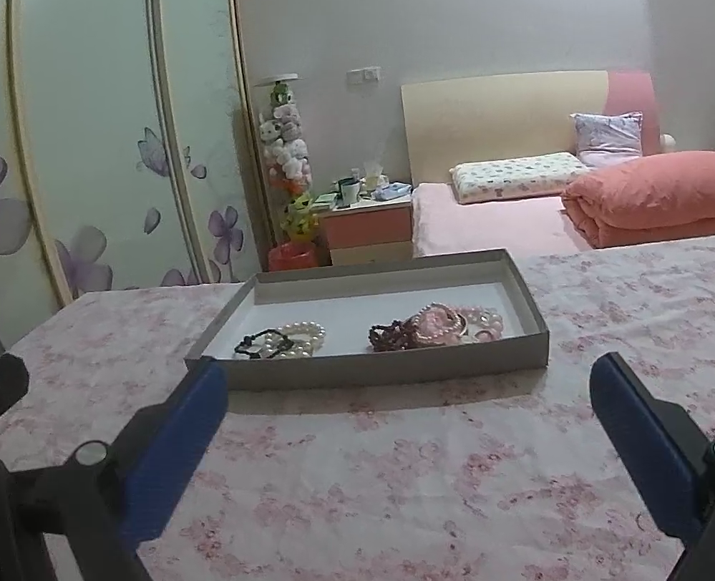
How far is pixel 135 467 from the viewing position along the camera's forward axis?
2.84 inches

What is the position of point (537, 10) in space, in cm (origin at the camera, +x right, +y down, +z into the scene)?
(97.6, -154.7, 193.0)

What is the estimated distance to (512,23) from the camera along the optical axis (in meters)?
1.987

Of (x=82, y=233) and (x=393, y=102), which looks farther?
(x=393, y=102)

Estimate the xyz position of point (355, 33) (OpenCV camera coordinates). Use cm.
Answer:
(-4.4, -141.0, 213.8)

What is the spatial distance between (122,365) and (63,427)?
0.392 feet

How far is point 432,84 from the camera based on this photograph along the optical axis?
7.049ft

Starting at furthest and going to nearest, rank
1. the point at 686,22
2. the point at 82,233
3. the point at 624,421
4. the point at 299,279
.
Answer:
1. the point at 686,22
2. the point at 82,233
3. the point at 299,279
4. the point at 624,421

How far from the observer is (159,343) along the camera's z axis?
0.508 metres

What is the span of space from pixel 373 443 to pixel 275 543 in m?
0.106

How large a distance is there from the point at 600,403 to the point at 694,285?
43.9cm

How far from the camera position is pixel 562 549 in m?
0.192

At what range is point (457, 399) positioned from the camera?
337mm

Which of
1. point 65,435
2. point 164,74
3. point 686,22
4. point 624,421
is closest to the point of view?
point 624,421

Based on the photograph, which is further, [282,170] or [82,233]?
[282,170]

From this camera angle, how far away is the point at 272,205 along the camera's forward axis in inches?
102.19

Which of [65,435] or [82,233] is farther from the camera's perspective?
[82,233]

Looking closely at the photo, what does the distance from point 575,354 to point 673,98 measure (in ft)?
8.653

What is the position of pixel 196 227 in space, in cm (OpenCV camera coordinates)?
(-69.3, -25.1, 178.3)

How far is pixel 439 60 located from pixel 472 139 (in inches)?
19.10

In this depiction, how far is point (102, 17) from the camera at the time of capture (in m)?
1.125

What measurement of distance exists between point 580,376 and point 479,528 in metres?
0.166

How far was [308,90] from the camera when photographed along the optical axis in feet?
7.543
